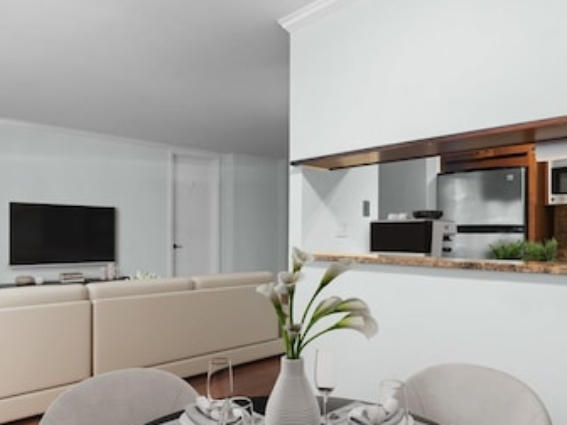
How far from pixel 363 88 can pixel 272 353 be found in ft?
9.14

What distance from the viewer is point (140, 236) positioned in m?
6.98

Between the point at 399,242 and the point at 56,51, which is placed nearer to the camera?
the point at 399,242

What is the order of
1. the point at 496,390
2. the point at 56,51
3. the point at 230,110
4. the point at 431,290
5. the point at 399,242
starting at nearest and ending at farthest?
the point at 496,390 < the point at 431,290 < the point at 399,242 < the point at 56,51 < the point at 230,110

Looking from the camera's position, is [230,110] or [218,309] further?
[230,110]

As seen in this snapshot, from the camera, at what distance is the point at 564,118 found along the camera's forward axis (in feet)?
6.12

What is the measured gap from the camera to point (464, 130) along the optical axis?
2.16m

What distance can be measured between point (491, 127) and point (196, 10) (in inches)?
74.9

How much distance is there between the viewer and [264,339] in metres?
4.28

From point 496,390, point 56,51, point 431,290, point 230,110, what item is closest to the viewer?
point 496,390

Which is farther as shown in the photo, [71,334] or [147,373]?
[71,334]

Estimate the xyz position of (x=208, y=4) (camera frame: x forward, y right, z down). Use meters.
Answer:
(2.84, -0.45, -1.24)

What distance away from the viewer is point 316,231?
3.07 metres

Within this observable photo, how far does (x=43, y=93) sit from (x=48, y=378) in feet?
9.76

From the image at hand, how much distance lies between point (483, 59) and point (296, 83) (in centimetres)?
124

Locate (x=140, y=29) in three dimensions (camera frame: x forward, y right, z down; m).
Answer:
(3.21, -0.97, -1.23)

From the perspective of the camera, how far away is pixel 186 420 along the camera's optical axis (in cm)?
124

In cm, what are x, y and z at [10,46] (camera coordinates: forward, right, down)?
(353, -204, -123)

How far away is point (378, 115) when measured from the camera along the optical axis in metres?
2.54

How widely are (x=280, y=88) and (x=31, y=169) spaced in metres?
3.60

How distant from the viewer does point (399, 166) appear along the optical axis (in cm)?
407

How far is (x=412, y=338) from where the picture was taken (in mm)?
2310

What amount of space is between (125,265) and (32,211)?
58.7 inches
